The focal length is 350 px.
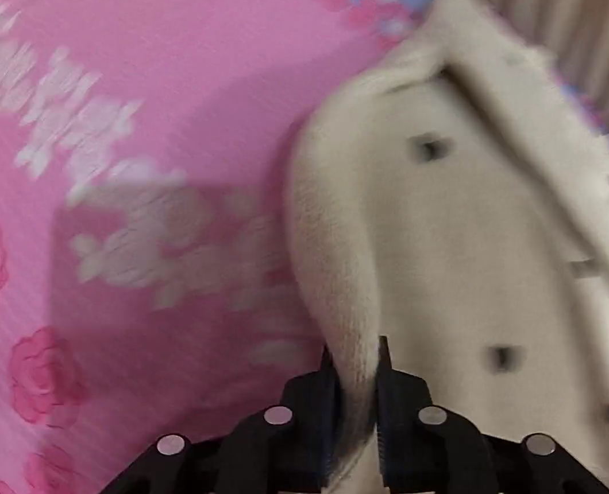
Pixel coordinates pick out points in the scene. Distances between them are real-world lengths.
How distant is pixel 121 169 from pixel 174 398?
96mm

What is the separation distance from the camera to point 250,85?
177 millimetres

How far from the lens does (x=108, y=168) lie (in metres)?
0.135

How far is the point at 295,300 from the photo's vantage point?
0.479 feet

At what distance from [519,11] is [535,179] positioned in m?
0.370

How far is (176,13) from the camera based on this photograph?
17.8cm

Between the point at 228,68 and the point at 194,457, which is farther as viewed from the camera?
the point at 228,68

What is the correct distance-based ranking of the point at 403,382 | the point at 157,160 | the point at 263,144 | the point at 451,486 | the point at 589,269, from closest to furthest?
the point at 451,486, the point at 403,382, the point at 157,160, the point at 263,144, the point at 589,269

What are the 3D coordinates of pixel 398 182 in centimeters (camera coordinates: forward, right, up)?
(17.7, 4.8, 3.4)

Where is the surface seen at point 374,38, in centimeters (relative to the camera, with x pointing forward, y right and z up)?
(23.7, 4.9, 16.3)

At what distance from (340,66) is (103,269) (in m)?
0.183

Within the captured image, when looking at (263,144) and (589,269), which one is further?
(589,269)

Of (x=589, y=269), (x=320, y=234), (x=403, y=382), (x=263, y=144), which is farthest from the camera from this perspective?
(x=589, y=269)

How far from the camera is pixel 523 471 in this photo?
52mm

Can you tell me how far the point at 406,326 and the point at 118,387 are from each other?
0.123m

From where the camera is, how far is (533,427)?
0.156 meters

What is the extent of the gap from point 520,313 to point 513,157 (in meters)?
0.126

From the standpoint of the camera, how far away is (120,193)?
0.134 metres

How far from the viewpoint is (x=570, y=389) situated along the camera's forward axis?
178 mm

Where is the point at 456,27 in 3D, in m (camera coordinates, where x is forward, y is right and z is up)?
(0.268, 0.136, 0.214)

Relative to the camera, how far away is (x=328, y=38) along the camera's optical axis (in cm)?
21.7

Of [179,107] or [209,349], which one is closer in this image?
[209,349]
